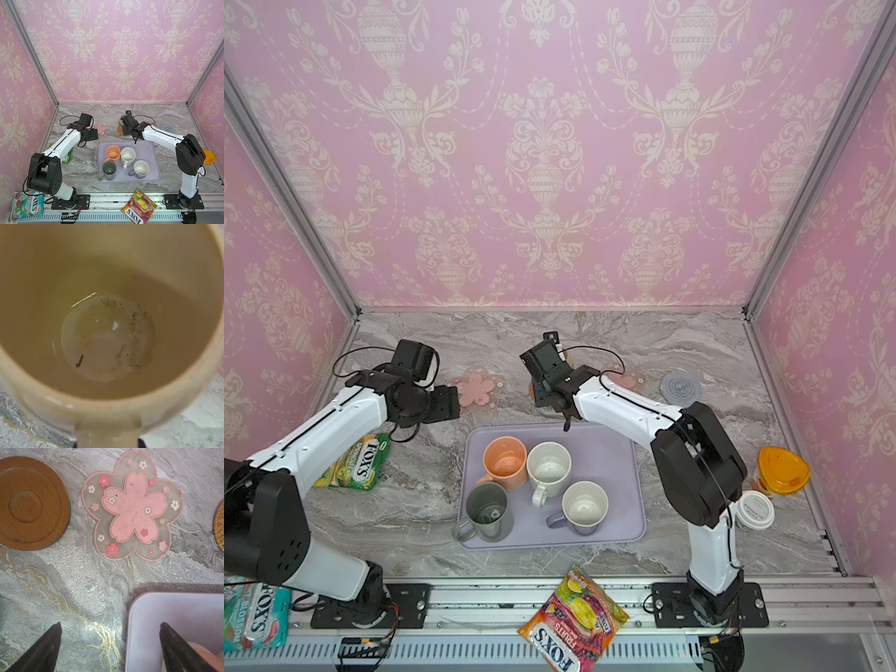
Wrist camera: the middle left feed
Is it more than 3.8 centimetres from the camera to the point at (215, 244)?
Yes.

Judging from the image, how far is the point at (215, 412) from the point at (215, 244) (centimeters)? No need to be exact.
16 centimetres.

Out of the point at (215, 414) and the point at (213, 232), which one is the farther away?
The point at (215, 414).

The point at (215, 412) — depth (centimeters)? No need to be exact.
20 centimetres.

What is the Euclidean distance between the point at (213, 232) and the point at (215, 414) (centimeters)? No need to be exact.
16 centimetres.

